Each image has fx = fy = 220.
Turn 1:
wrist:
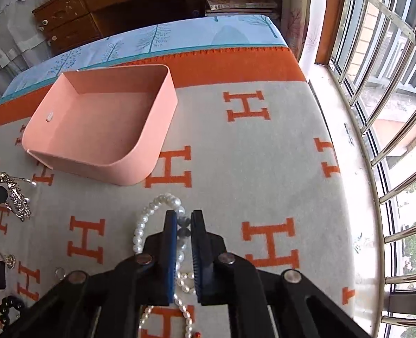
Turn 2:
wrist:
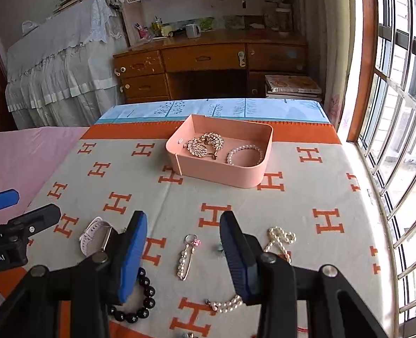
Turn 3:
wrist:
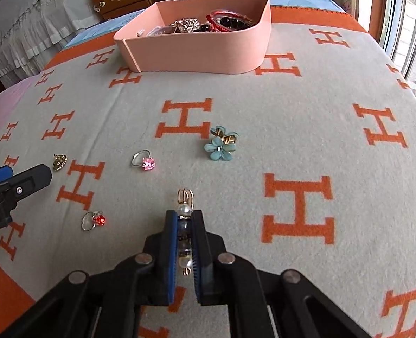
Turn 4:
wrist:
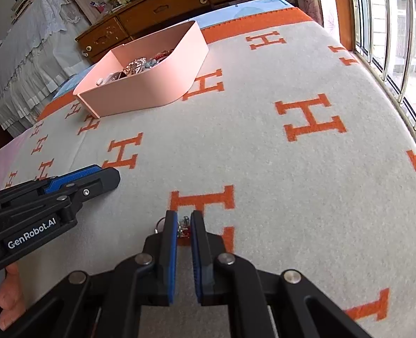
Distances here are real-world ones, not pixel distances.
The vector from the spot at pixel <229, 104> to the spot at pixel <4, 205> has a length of 21.3 centimeters.
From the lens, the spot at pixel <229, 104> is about 18.4 centimeters away.
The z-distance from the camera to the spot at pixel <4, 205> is 11.1 centimeters.
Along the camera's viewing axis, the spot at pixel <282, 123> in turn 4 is 15.2 centimeters out.
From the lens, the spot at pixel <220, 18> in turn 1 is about 33.3 centimeters away.
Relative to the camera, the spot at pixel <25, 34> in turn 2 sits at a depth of 117.6 centimeters.
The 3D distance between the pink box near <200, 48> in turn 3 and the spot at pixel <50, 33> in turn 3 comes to 146.9 centimeters.
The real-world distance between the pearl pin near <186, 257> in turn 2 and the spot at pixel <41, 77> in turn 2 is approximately 185.0 centimeters.
